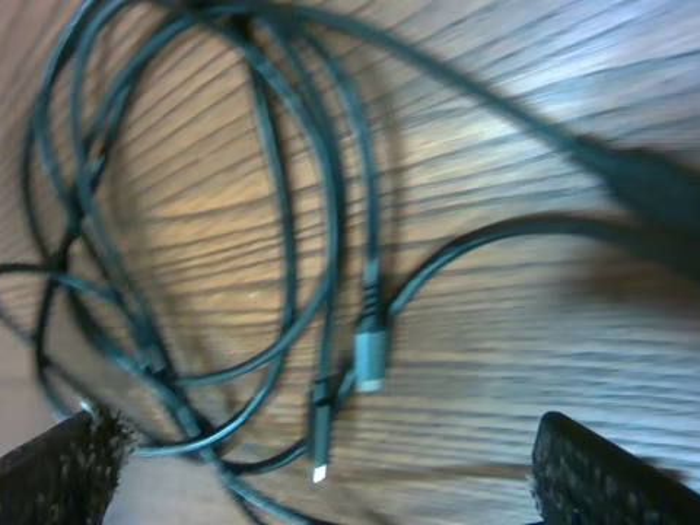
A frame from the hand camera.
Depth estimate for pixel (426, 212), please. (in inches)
It's 5.5in away.
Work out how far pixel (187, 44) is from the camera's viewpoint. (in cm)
The depth is 17.1cm.
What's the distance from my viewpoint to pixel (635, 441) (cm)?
12.5cm or so.
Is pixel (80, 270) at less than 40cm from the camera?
Yes.
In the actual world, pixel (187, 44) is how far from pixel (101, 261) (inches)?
4.6in
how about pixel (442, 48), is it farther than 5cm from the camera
Yes.
